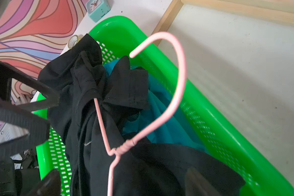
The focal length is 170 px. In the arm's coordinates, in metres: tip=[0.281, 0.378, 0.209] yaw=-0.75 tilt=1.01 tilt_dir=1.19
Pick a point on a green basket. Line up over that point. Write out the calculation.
Green basket: at (241, 148)
Where the gripper would land: (178, 174)
Error right in the image ≈ 0.061 m
Error up in the image ≈ 0.021 m
Image right, in the arm's axes = (cos(yaw), sin(yaw)) = (cos(-0.75), sin(-0.75)) = (0.732, -0.682)
Image up, in the arm's axes = (-sin(yaw), cos(yaw)) = (0.682, 0.732)
Move = error right × image right + error up × image up = 0.061 × (0.732, -0.682) + 0.021 × (0.682, 0.732) = (0.059, -0.026) m
Target = tip + move = (0.281, 0.378) + (0.059, -0.026) = (0.340, 0.352) m
Length of the move = √(0.059² + (-0.026)²) = 0.064 m
Lined up already (within 0.02 m)? 0.064 ≥ 0.02, so no
